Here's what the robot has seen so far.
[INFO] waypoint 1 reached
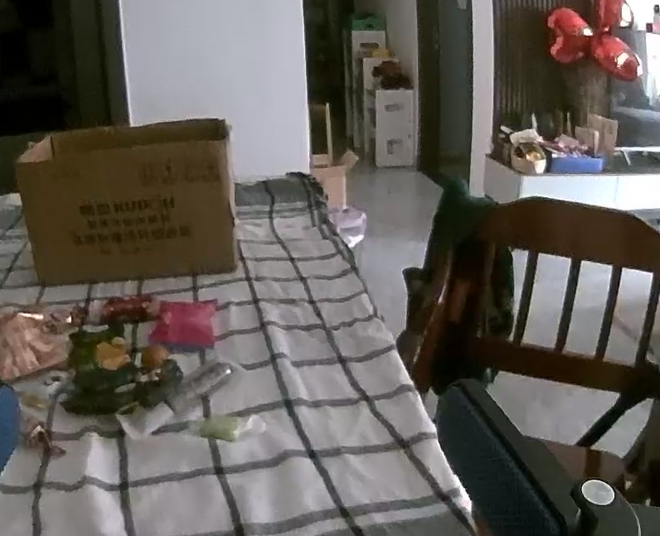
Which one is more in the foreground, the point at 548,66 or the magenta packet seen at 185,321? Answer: magenta packet seen at 185,321
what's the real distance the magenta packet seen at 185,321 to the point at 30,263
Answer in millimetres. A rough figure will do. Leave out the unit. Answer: 295
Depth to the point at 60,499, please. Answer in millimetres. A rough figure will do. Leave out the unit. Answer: 259
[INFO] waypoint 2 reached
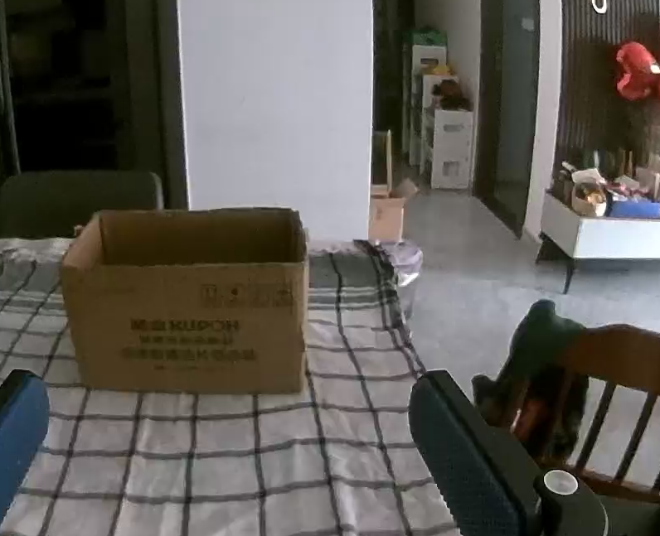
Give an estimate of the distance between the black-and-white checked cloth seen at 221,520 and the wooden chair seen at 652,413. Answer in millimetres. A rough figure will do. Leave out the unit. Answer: 488
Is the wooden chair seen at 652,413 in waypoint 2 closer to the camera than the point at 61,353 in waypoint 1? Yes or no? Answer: No.
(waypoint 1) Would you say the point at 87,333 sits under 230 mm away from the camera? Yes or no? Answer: No.
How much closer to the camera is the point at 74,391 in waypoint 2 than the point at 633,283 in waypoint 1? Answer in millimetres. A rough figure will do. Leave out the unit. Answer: 1667
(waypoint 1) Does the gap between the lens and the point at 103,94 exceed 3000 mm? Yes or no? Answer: No.
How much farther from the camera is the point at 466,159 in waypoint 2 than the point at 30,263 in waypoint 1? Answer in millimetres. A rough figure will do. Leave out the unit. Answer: 3097
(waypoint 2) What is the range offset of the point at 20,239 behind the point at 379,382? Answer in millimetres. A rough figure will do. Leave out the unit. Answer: 299
